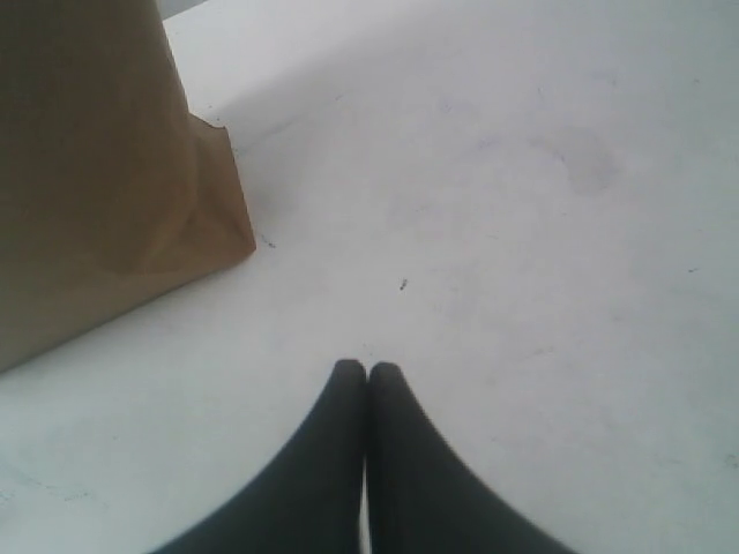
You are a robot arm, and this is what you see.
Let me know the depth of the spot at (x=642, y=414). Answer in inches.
The spot at (x=642, y=414) sits about 9.4 inches away.
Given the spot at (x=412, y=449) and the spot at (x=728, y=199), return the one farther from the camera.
That's the spot at (x=728, y=199).
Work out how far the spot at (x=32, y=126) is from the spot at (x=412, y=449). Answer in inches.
They're about 10.0 inches apart.
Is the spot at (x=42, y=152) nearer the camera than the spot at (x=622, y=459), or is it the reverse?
The nearer one is the spot at (x=622, y=459).
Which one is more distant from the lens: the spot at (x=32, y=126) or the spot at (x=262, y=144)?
The spot at (x=262, y=144) is the more distant one.
